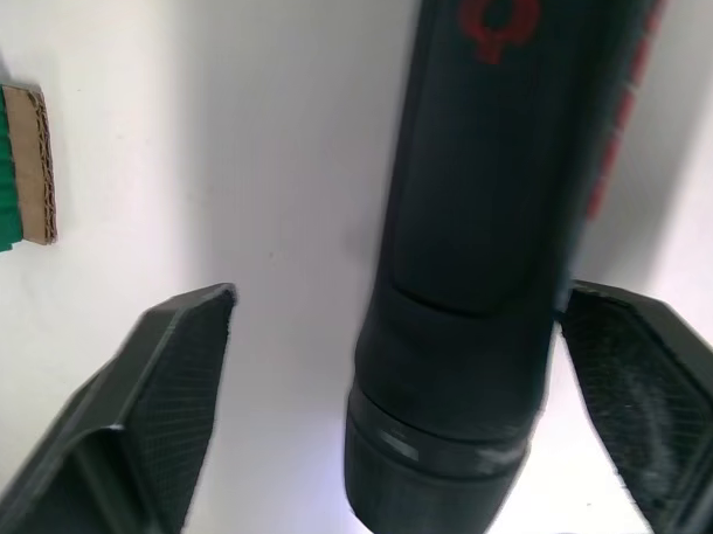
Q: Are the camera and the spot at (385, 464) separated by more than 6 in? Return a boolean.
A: False
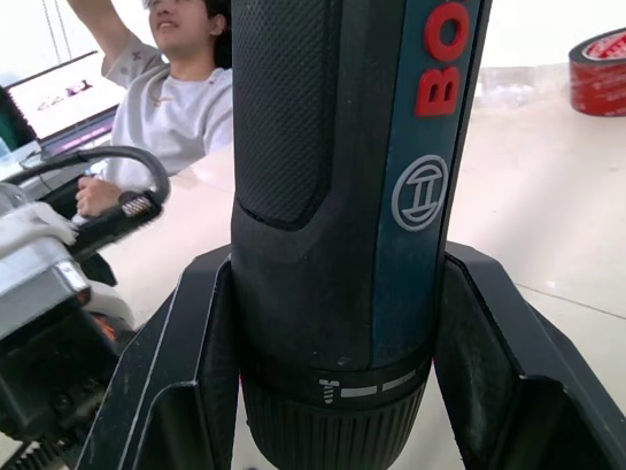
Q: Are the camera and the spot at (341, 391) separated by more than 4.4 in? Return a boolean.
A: False
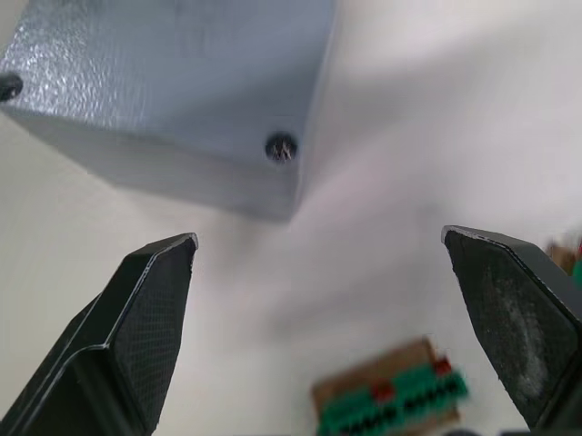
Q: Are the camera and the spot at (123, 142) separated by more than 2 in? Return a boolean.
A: True
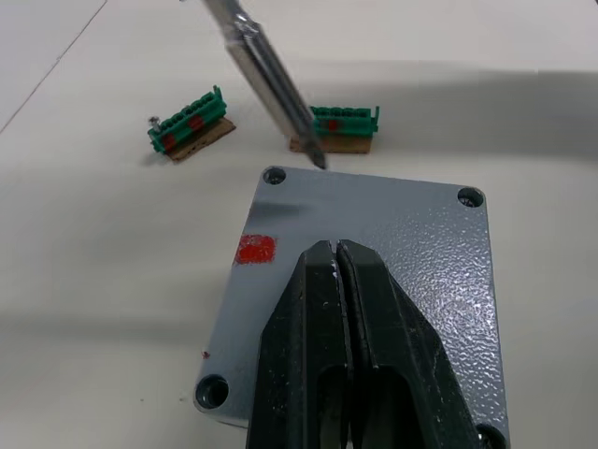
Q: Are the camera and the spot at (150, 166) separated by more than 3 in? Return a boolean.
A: True
